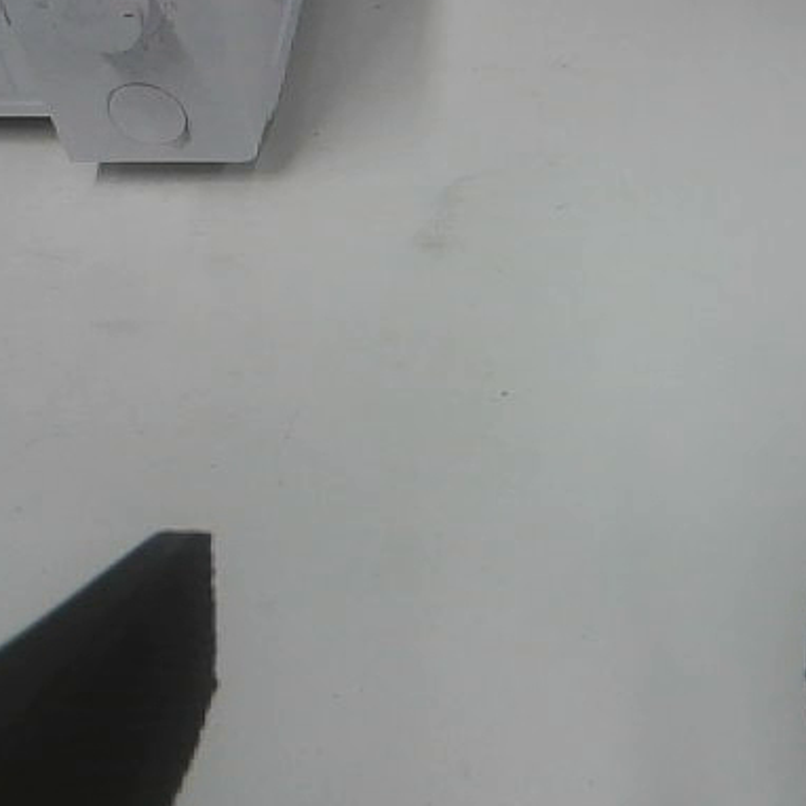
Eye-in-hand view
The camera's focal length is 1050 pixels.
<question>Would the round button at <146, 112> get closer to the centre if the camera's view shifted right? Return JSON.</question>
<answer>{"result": "no"}</answer>
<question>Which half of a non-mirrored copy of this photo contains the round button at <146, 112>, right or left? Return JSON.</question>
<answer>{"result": "left"}</answer>
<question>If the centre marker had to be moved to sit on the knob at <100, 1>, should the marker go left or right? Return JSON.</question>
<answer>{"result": "left"}</answer>
